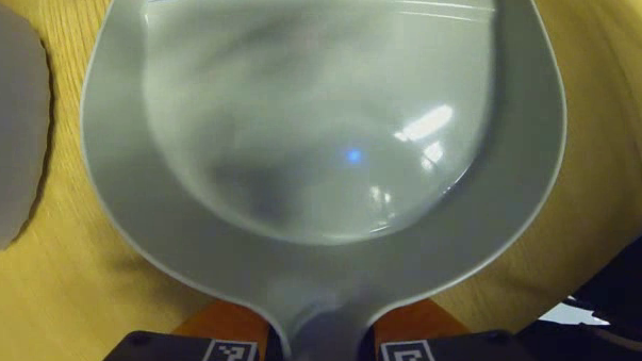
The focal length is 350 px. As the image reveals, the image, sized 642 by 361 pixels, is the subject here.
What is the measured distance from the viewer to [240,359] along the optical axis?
7.4cm

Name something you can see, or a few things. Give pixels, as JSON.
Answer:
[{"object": "yellow wood-grain tabletop", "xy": [594, 25]}, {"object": "dustpan", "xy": [318, 121]}]

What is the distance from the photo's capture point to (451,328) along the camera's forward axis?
0.093m

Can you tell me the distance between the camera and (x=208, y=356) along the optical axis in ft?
0.244

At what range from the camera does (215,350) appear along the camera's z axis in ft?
0.253

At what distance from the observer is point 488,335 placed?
78mm

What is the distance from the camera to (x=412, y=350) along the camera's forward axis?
0.255 feet

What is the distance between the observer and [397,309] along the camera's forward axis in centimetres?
10.7
